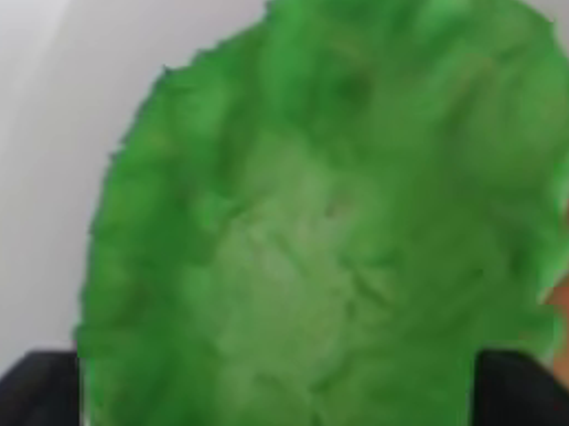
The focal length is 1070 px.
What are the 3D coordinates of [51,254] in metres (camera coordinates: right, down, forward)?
(-0.055, 0.010, 0.254)

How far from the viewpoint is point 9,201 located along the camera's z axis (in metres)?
0.27

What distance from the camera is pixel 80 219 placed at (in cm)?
25.0

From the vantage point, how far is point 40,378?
109mm

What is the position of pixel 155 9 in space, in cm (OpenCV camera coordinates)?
(-3.0, -4.7, 24.8)

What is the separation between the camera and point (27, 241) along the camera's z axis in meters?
0.26

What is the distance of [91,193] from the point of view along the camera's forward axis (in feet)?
0.82

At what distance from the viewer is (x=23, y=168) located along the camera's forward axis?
0.873 ft

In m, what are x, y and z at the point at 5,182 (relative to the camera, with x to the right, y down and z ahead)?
(-0.070, -0.008, 0.269)

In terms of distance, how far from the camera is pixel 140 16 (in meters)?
0.25

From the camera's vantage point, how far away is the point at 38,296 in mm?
254

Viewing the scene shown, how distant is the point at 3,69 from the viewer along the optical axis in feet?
0.88
